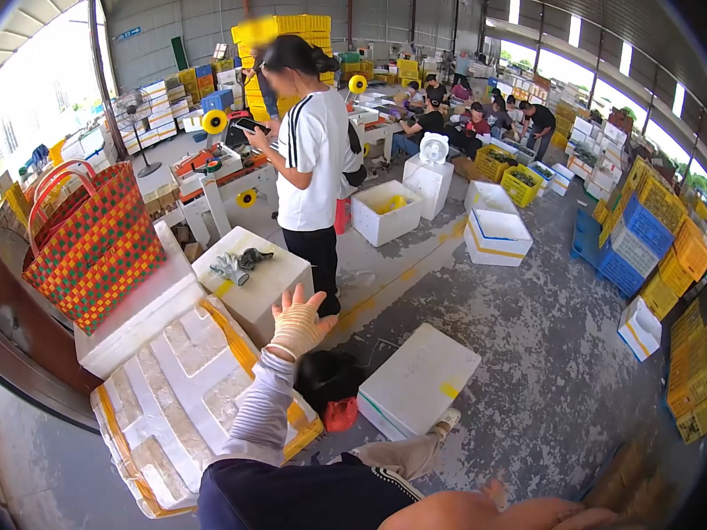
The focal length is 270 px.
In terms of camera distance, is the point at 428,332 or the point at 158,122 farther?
the point at 158,122

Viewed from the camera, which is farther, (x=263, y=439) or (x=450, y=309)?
(x=450, y=309)

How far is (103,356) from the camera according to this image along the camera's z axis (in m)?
0.501

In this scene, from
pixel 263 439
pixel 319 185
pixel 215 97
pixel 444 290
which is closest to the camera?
pixel 263 439

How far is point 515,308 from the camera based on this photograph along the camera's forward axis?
73.30 inches

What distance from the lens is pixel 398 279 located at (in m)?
2.012

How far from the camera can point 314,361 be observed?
145.7 cm

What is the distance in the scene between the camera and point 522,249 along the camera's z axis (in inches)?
77.05

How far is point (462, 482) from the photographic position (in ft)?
3.516

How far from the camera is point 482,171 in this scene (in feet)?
10.659

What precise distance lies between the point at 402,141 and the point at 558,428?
3229mm

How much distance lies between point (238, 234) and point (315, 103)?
2.473 feet

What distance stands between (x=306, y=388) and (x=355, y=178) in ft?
5.036

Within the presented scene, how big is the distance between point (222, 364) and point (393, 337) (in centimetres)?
126.0

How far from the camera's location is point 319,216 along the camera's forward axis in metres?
1.107

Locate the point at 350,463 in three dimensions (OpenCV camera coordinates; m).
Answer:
(-0.001, 0.392, 0.434)

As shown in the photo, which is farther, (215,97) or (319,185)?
(215,97)

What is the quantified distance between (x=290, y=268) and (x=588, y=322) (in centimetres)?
270.9

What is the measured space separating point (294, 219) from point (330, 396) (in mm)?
867

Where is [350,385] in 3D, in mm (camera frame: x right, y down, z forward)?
(-12, 629, 1328)

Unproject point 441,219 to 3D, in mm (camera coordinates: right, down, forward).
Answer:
(850, -443, 2503)

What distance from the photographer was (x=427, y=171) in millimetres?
2151

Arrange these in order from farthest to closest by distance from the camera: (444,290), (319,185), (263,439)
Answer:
1. (444,290)
2. (319,185)
3. (263,439)
